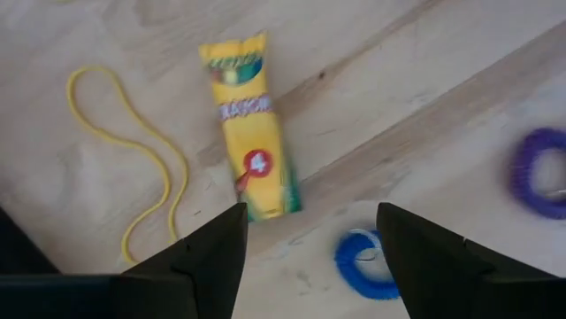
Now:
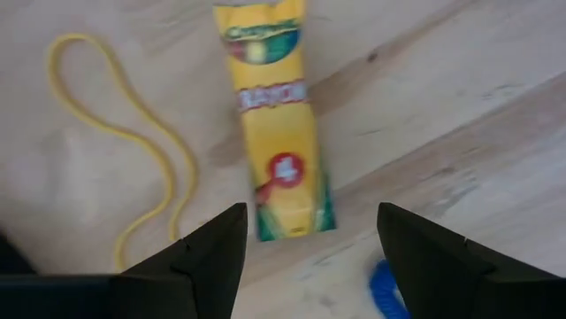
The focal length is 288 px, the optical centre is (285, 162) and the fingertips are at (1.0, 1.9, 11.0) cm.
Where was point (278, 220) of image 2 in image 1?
[254, 204]
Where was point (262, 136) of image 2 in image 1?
[238, 138]
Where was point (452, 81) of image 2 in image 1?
[384, 90]
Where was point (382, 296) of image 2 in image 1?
[344, 265]
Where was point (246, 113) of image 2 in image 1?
[225, 122]
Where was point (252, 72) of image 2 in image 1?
[228, 90]
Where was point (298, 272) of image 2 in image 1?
[276, 250]
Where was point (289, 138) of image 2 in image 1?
[259, 138]
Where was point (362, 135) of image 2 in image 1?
[319, 135]
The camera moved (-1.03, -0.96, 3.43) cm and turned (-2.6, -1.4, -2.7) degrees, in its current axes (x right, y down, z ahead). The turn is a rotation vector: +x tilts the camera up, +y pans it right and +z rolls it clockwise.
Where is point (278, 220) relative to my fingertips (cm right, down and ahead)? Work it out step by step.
In image 1: (254, 204)
Lens distortion: small
With the camera's turn undone = (254, 204) rotated by (2.6, 1.4, 2.7) degrees = (260, 189)
Shift in y = 189 - 220 = -31 px
Pixels from centre = 189 - 162 = 27 px
Depth = (focal length * move down - pixels from centre * move ahead) / shift = (288 * (-0.96) - 27 * 3.43) / (-31) = (-276.48 - 92.61) / (-31) = -369.09 / (-31) = 11.9 cm
Right of the camera = (x - centre x) * depth / focal length = (278 - 285) * 11.9 / 288 = -0.3 cm
Down from the camera = (y - centre y) * depth / focal length = (220 - 162) * 11.9 / 288 = 2.4 cm
From the fingertips = (right, down, depth) - fingertips = (-0.3, 2.4, 11.9) - (1.0, 1.9, 11.0) = (-1.3, 0.5, 0.9) cm
Would the fingertips close on that exact spot? maybe
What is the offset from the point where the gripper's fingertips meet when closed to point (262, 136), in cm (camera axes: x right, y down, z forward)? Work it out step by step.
In image 1: (238, 138)
Lens distortion: small, but the shift is too small to rely on once the turn is undone
Estimated depth ≈ 11.2 cm
Right of the camera = (x - centre x) * depth / focal length = (262 - 285) * 11.2 / 288 = -0.9 cm
Down from the camera = (y - centre y) * depth / focal length = (136 - 162) * 11.2 / 288 = -1.0 cm
From the fingertips = (right, down, depth) - fingertips = (-0.9, -1.0, 11.2) - (1.0, 1.9, 11.0) = (-1.9, -2.9, 0.2) cm
Would the fingertips close on that exact spot? no
